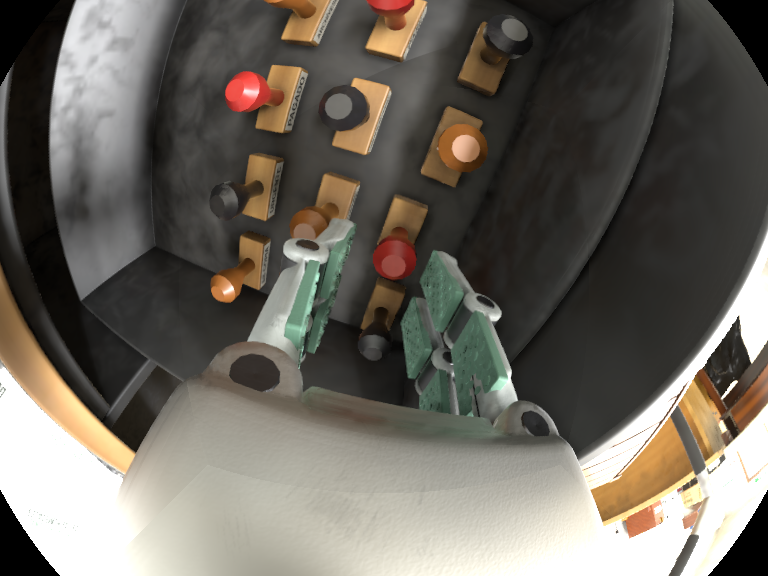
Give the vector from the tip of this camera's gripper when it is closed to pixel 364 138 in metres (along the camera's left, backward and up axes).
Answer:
(0.013, -0.050, 0.118)

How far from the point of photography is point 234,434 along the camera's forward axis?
0.081 feet

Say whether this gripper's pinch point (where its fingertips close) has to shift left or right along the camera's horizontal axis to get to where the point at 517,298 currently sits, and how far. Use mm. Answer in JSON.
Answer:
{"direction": "right", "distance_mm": 68}

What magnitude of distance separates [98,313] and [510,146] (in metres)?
0.442

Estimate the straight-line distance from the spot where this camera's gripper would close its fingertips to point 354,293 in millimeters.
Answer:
154

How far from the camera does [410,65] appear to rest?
0.516 feet

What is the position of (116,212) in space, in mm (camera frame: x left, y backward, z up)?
(321, -185, 90)

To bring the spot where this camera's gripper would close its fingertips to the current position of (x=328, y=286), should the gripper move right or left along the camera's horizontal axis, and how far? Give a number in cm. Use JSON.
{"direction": "left", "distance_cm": 1.9}

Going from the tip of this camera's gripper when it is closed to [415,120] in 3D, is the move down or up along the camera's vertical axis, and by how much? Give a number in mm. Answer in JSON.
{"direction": "up", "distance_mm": 140}

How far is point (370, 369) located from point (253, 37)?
35.8 centimetres

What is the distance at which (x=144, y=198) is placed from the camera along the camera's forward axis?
226 mm

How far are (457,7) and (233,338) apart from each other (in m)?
0.369

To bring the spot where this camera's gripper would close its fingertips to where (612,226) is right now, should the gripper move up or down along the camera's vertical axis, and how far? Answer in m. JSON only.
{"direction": "up", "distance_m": 0.025}

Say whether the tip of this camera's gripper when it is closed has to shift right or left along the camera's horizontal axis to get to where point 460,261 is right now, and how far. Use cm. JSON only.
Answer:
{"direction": "right", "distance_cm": 6.9}

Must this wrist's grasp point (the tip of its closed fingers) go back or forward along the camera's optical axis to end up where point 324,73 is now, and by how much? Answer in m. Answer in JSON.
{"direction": "forward", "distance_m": 0.037}

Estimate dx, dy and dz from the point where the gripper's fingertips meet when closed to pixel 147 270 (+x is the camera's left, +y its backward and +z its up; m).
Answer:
(0.304, -0.111, 0.025)

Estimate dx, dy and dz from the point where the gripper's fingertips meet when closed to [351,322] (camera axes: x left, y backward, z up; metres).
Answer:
(0.036, -0.173, -0.038)

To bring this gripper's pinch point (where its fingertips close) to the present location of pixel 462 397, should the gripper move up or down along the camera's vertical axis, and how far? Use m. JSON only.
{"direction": "down", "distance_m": 0.031}

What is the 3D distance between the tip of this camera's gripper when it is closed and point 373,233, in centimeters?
12.5

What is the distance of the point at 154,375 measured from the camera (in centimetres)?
62.9
